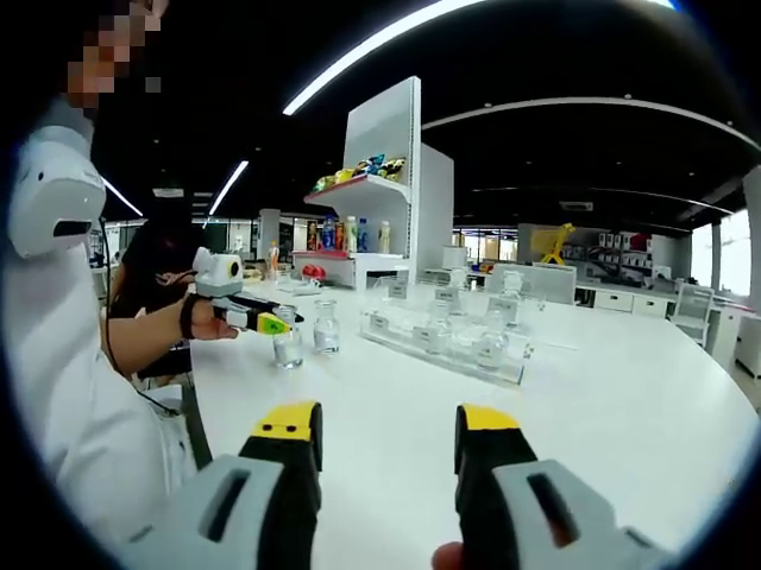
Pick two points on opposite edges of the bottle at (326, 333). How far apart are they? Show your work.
Real size ≈ 9.0 cm
Edge pixels: (326, 299), (326, 352)
Size in the image = 352 − 299 = 53 px
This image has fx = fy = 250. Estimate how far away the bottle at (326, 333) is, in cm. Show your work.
Distance from the camera = focal length × real size / size in the image = 250 × 9.0 / 53 = 42.5 cm
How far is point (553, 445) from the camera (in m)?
0.17
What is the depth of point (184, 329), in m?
0.30
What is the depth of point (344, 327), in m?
0.58
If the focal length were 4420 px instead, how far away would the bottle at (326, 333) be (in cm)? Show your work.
Distance from the camera = focal length × real size / size in the image = 4420 × 9.0 / 53 = 750.6 cm
